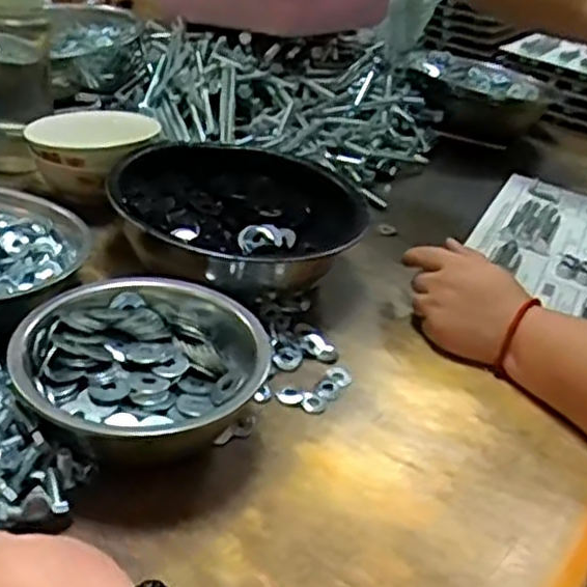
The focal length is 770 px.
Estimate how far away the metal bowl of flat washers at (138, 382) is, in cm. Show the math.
Endpoints: (6, 363), (270, 363)
True size ~ 18.9 cm
Size in pixels = 270 - 6 = 264 px
Depth = focal length * true size / size in pixels = 770 * 18.9 / 264 = 55.1 cm
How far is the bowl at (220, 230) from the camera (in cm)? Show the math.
Endpoints: (107, 178), (357, 242)
True size ~ 24.8 cm
Size in pixels = sqrt((357 - 107)**2 + (242 - 178)**2) = 258 px
Depth = focal length * true size / size in pixels = 770 * 24.8 / 258 = 74.0 cm
